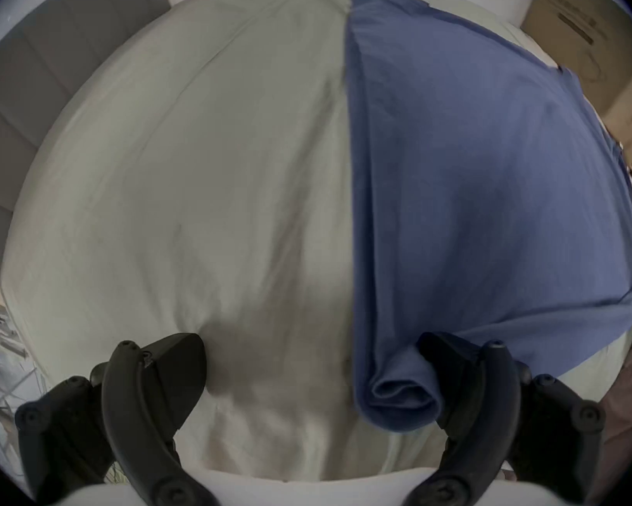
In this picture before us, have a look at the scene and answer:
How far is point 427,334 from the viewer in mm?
85

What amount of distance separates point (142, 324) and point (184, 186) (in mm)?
78

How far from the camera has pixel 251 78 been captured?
121 mm

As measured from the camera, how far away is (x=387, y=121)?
10.5 cm

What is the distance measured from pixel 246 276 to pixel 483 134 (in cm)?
16.5

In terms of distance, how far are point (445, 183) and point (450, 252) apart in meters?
0.035

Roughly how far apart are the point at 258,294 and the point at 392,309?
5.8 cm

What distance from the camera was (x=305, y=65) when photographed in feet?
0.398

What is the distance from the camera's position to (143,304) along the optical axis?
0.091 m

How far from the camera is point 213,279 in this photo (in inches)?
3.62

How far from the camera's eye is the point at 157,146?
0.370 feet

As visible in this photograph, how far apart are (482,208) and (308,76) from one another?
0.136 metres

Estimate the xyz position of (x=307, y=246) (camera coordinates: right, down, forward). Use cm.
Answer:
(-0.4, -0.3, 9.3)

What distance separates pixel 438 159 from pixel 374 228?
2.16 inches

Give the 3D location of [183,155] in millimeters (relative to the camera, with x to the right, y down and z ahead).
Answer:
(-79, -58, 108)

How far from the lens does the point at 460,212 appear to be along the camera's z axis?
93mm

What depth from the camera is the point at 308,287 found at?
0.091 m

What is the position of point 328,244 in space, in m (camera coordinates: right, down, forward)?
(0.006, -0.004, 0.094)
